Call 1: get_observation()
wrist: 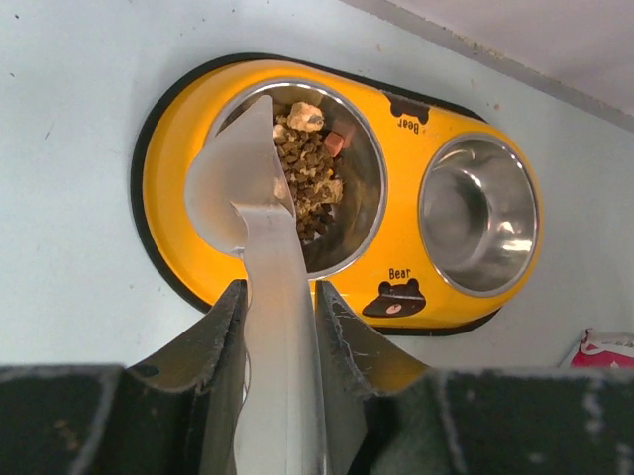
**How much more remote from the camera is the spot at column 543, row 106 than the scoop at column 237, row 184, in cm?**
30.2

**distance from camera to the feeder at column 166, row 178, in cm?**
27.7

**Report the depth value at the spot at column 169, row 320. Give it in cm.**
29.3

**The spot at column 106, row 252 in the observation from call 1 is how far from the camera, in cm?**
27.6

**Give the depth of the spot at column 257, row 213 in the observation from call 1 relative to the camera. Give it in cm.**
16.6

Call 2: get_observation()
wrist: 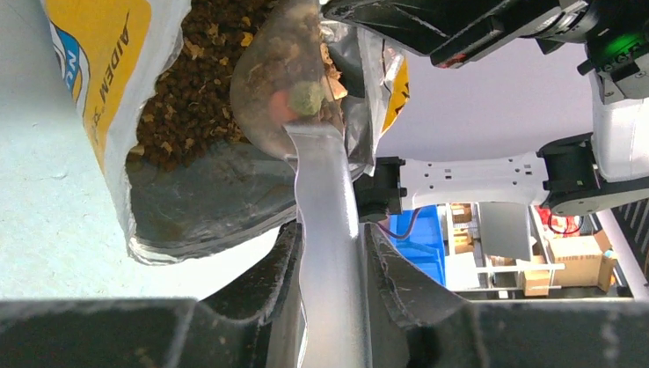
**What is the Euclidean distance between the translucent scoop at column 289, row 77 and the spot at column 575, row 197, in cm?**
44.6

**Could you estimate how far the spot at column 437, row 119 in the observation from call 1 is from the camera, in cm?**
34.9

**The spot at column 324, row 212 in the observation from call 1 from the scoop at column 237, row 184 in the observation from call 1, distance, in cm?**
16.3

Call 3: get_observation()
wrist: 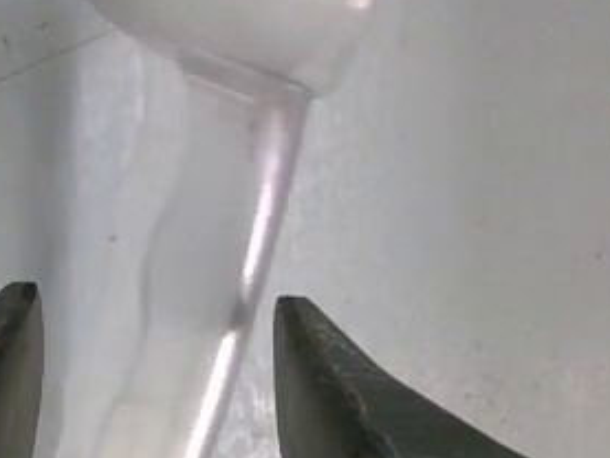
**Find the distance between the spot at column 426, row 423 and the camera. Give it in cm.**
9.7

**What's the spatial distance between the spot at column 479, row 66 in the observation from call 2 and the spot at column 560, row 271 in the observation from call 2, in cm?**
368.8

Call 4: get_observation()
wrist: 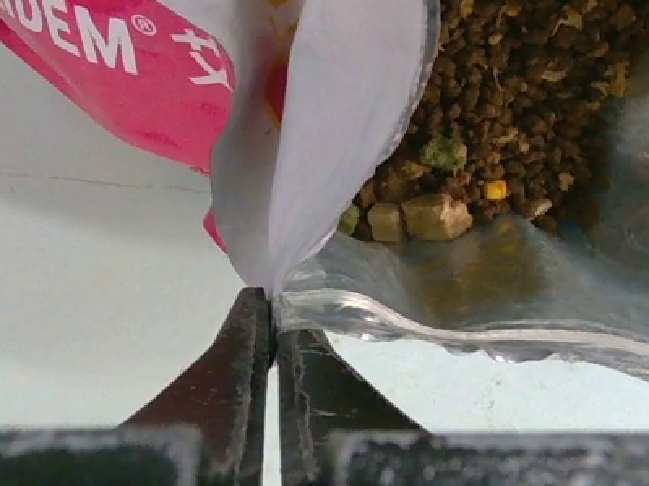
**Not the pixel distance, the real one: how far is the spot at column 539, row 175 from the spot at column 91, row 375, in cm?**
20.1

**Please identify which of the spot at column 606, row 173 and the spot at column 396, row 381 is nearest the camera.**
spot at column 606, row 173

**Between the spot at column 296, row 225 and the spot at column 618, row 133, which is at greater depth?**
spot at column 618, row 133

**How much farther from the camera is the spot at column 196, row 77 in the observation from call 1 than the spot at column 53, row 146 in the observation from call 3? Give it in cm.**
14.5

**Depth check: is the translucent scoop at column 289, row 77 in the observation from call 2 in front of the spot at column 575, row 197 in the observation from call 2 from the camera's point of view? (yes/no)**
Yes

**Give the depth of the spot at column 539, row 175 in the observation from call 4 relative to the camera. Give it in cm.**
25.9

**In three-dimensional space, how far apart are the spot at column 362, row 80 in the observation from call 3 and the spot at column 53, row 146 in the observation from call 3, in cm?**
8.1

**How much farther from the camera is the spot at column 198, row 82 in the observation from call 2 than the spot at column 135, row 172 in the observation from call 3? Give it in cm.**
6.8

